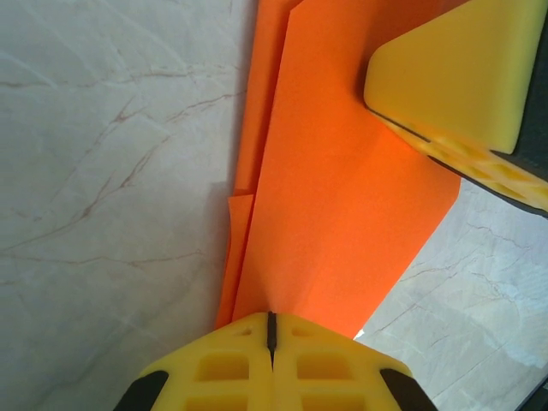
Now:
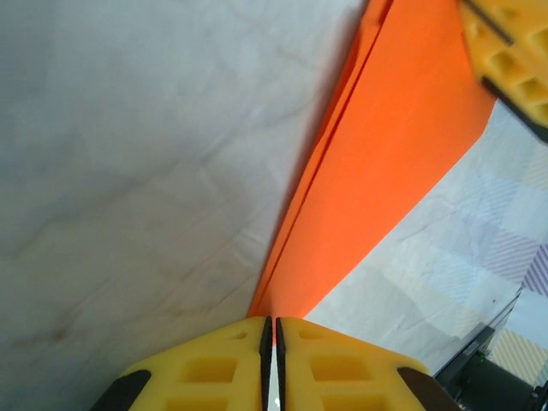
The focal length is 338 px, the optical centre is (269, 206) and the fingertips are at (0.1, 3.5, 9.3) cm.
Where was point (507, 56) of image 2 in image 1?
[435, 147]
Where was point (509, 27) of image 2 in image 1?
[418, 131]
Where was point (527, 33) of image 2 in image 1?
[435, 137]
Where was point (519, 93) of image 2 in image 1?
[469, 172]
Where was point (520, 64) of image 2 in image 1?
[449, 154]
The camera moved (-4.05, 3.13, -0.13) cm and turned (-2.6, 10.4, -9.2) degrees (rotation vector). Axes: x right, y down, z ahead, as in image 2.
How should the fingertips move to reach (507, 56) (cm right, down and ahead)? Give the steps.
Match in image 1: (435, 147)
Lens distortion: small
Corrected for the turn = (435, 147) rotated by (2.6, -10.4, 9.2) degrees = (373, 157)
Shift in x = 373 − 507 = -134 px
Pixels from centre = 373 − 269 = 104 px
Depth = (focal length × move right − pixels from centre × move ahead) / shift = (338 × (-4.05) − 104 × (-0.13)) / (-134) = (-1368.9 − (-13.52)) / (-134) = -1355.38 / (-134) = 10.1 cm
Right of the camera = (x − centre x) × depth / focal length = (507 − 269) × 10.1 / 338 = 7.1 cm
Down from the camera = (y − centre y) × depth / focal length = (56 − 206) × 10.1 / 338 = -4.5 cm
From the fingertips = (right, down, depth) − fingertips = (7.1, -4.5, 10.1) − (0.1, 3.5, 9.3) = (7.0, -8.0, 0.8) cm
Would the fingertips close on that exact spot? no
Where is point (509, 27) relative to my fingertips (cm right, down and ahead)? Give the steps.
Match in image 1: (418, 131)
Lens distortion: small
Corrected for the turn = (418, 131) rotated by (2.6, -10.4, 9.2) degrees = (361, 139)
Shift in x = 361 − 509 = -148 px
Pixels from centre = 361 − 269 = 92 px
Depth = (focal length × move right − pixels from centre × move ahead) / shift = (338 × (-4.05) − 92 × (-0.13)) / (-148) = (-1368.9 − (-11.96)) / (-148) = -1356.94 / (-148) = 9.2 cm
Right of the camera = (x − centre x) × depth / focal length = (509 − 269) × 9.2 / 338 = 6.5 cm
Down from the camera = (y − centre y) × depth / focal length = (27 − 206) × 9.2 / 338 = -4.9 cm
From the fingertips = (right, down, depth) − fingertips = (6.5, -4.9, 9.2) − (0.1, 3.5, 9.3) = (6.4, -8.4, -0.1) cm
Would the fingertips close on that exact spot? no
